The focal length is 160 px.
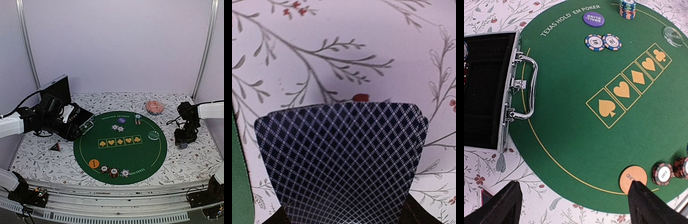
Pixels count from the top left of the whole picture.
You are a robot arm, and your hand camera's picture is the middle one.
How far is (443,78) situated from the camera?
78mm

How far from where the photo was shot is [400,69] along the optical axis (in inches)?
3.04

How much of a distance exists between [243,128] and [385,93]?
89 millimetres

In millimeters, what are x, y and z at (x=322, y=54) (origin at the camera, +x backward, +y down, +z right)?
(-75, -28, -11)

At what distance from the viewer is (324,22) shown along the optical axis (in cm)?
7.0

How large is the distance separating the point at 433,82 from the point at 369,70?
0.038 metres

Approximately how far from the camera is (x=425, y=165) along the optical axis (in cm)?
9.7

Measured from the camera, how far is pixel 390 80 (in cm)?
7.9

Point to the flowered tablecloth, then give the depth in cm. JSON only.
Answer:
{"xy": [337, 46], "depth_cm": 7.4}

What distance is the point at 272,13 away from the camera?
0.067 m

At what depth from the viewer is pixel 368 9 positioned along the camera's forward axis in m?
0.068

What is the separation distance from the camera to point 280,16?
68mm

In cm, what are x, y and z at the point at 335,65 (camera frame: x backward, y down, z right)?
(-7.7, -2.3, -0.4)

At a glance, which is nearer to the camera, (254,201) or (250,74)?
(250,74)

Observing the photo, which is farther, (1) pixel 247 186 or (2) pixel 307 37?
(1) pixel 247 186

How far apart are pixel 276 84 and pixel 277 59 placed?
13 millimetres

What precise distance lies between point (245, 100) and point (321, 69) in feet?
0.161

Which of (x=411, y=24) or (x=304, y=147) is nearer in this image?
(x=304, y=147)
